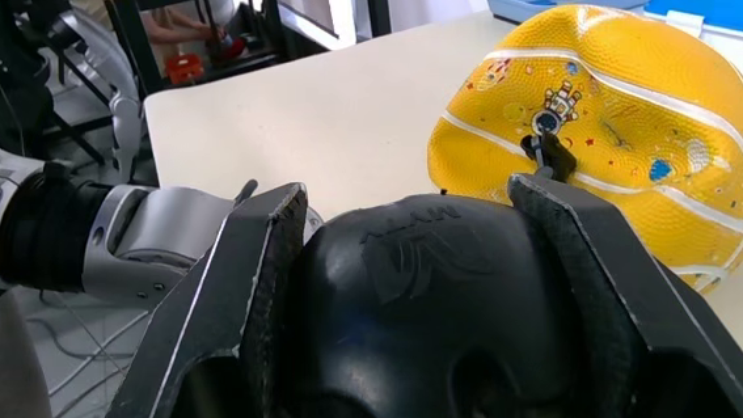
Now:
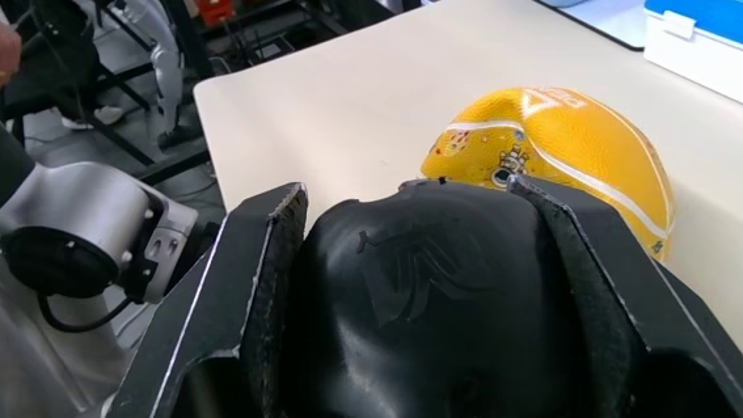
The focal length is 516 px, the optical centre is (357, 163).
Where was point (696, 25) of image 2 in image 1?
[705, 22]
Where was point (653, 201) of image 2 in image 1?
[741, 128]
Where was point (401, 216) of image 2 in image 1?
on the gripper
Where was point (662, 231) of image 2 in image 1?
out of view
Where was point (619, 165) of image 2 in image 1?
[689, 85]
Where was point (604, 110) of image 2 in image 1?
[657, 31]
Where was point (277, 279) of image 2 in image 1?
on the gripper
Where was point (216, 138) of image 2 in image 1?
[166, 145]
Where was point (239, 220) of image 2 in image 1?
on the gripper
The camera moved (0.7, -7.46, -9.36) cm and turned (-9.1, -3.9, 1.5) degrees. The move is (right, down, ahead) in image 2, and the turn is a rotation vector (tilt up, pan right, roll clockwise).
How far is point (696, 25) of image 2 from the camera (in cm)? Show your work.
In image 1: (705, 22)
Lens distortion: small
Without the rotation = (705, 22) rotated by (9.1, 3.9, -1.5) degrees = (778, -92)
Shift in y = -92 - 25 = -117 px
Pixels from centre = -92 - 163 = -255 px
Depth = (focal length * move down - pixels from centre * move ahead) / shift = (516 * (-7.46) - (-255) * (-9.36)) / (-117) = (-3849.36 - 2386.8) / (-117) = -6236.16 / (-117) = 53.3 cm
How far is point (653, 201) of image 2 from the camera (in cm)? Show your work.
In image 1: (741, 128)
Lens distortion: small
Without the rotation = (741, 128) rotated by (9.1, 3.9, -1.5) degrees = (808, 28)
Shift in y = 28 - 201 = -173 px
Pixels from centre = 28 - 163 = -135 px
Depth = (focal length * move down - pixels from centre * move ahead) / shift = (516 * (-7.46) - (-135) * (-9.36)) / (-173) = (-3849.36 - 1263.6) / (-173) = -5112.96 / (-173) = 29.6 cm
